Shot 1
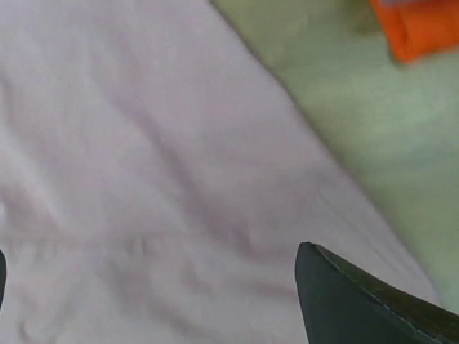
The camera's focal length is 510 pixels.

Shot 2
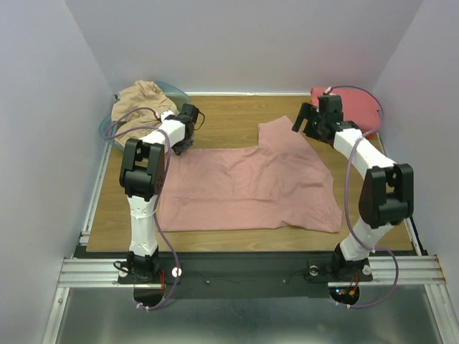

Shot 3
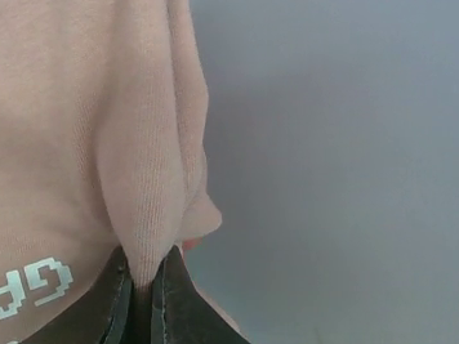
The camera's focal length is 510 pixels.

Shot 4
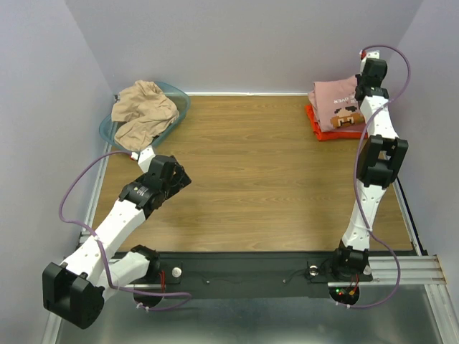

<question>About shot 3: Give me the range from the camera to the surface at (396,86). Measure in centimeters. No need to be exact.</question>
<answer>Around 22 cm.</answer>
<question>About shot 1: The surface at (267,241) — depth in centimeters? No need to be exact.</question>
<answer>Around 26 cm.</answer>
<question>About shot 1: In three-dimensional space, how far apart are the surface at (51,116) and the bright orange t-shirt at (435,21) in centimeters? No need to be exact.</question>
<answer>Around 19 cm.</answer>
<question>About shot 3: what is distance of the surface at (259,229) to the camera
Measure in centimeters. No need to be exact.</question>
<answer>Around 29 cm.</answer>
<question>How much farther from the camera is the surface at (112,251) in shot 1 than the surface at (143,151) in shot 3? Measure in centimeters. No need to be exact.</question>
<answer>14 cm.</answer>
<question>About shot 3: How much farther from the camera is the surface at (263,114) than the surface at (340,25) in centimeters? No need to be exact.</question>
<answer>Around 4 cm.</answer>
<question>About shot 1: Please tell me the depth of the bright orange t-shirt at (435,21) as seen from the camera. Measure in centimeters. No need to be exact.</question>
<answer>Around 22 cm.</answer>
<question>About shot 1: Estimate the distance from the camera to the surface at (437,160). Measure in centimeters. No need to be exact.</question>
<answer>Around 24 cm.</answer>
